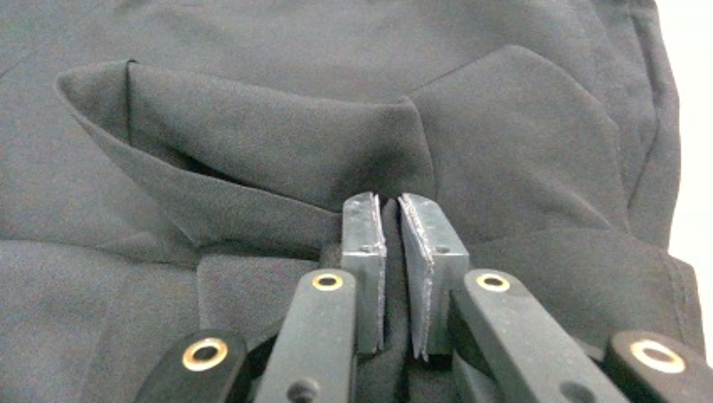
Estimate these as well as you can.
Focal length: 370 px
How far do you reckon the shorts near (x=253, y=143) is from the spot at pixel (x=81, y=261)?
It's about 2.9 inches.
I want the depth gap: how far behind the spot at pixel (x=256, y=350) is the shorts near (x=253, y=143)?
2.2 inches farther.
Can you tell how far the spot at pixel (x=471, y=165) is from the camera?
Maybe 5.1 inches.
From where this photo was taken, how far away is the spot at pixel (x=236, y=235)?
The spot at pixel (x=236, y=235) sits about 4.6 inches away.
